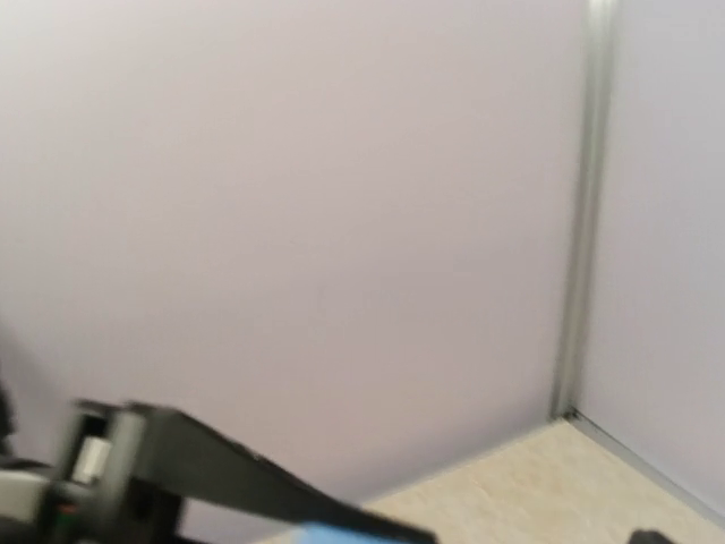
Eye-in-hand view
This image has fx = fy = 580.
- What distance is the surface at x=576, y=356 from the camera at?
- 0.885 m
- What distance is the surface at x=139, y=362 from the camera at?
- 0.585 m
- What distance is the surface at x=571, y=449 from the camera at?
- 0.813 m
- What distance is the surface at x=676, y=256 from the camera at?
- 0.691 m
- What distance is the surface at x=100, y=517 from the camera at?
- 0.129 m
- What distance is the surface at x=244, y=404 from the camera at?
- 0.660 m
